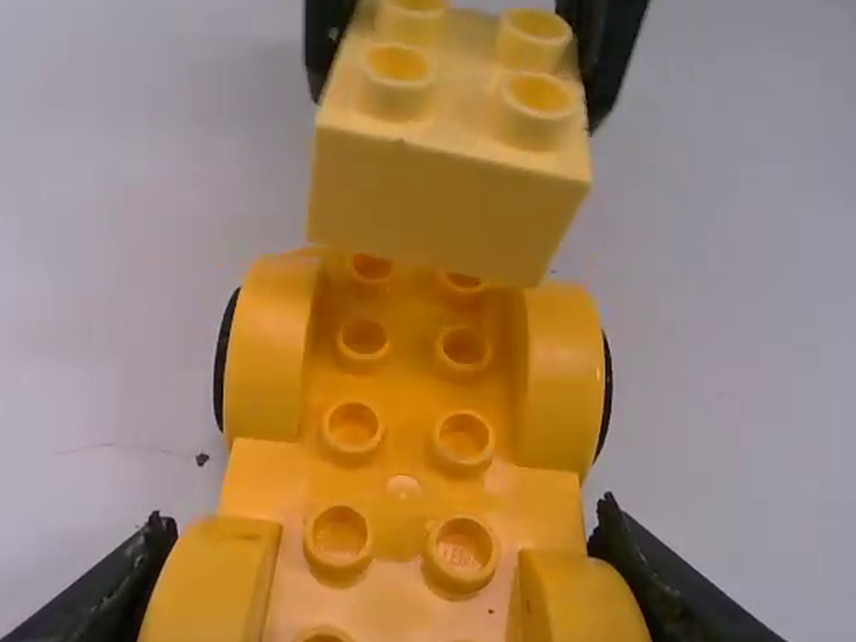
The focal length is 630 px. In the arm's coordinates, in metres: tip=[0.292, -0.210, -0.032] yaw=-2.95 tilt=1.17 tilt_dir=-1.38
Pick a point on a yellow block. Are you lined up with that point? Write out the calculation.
Yellow block: at (449, 191)
Spot straight below the gripper: (369, 553)
Error right in the image ≈ 0.011 m
Error up in the image ≈ 0.024 m
Image right, in the arm's axes = (cos(yaw), sin(yaw)) = (cos(-2.95), sin(-2.95)) = (-0.982, -0.190)
Image up, in the arm's axes = (-sin(yaw), cos(yaw)) = (0.190, -0.982)
Move = error right × image right + error up × image up = 0.011 × (-0.982, -0.190) + 0.024 × (0.190, -0.982) = (-0.006, -0.026) m
New position = tip + move = (0.292, -0.210) + (-0.006, -0.026) = (0.286, -0.236) m
Length of the move = √((-0.006)² + (-0.026)²) = 0.027 m
Lined up (within 0.02 m)? 0.027 ≥ 0.02, so no
